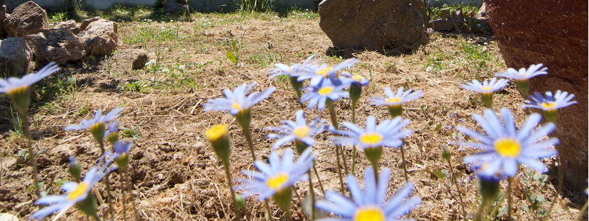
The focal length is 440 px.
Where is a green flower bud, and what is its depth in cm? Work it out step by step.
Position in the image: (219, 140)
Edge pixels: (215, 125), (226, 161)
Size in the image = √((226 - 215)² + (161 - 125)²) = 38 px
Actual size ≈ 1.7 cm
Distance = focal length · actual size / size in the image = 440 · 1.7 / 38 = 19.7 cm
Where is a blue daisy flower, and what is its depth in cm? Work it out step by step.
Position in the image: (509, 143)
Edge pixels: (465, 143), (558, 143)
Size in the image = 558 - 465 = 93 px
Actual size ≈ 3.3 cm
Distance = focal length · actual size / size in the image = 440 · 3.3 / 93 = 15.6 cm
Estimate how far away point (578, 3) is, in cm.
25.4
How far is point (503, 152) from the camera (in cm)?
15.4
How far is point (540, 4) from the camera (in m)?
0.279
